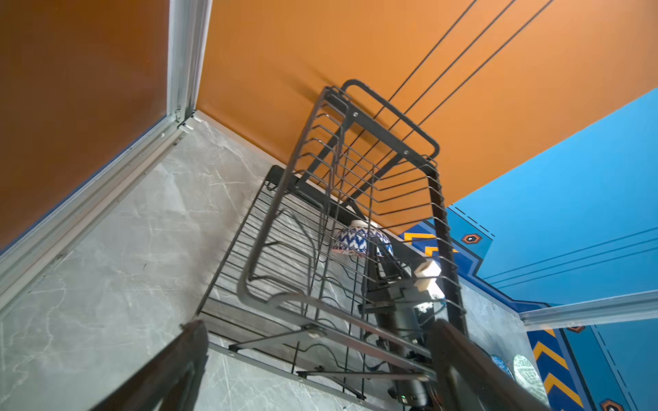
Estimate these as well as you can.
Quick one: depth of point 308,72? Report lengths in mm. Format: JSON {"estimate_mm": 408}
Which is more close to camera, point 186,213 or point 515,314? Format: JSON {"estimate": "point 186,213"}
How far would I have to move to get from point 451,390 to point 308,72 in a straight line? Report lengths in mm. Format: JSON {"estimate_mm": 433}
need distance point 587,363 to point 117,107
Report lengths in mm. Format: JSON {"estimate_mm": 1245}
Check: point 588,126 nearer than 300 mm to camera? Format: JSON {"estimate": false}
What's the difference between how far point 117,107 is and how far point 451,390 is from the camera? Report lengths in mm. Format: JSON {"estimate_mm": 260}
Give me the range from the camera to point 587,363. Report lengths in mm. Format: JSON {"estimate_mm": 657}
